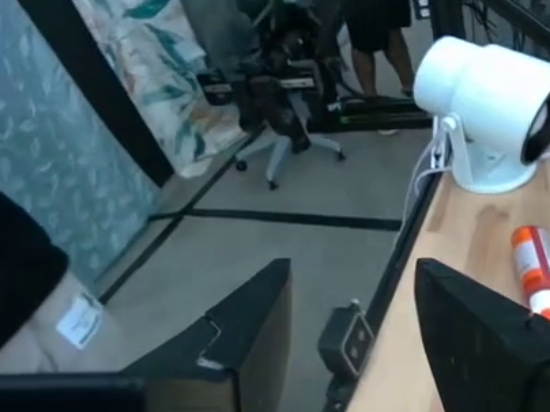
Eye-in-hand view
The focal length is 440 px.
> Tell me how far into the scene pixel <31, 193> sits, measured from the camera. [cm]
197.8
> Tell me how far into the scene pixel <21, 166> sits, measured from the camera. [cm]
193.0
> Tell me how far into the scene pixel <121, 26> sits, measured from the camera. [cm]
234.1
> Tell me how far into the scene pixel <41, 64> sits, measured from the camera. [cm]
198.9
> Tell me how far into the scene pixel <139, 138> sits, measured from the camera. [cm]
250.0
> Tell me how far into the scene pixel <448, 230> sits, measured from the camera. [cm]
50.1
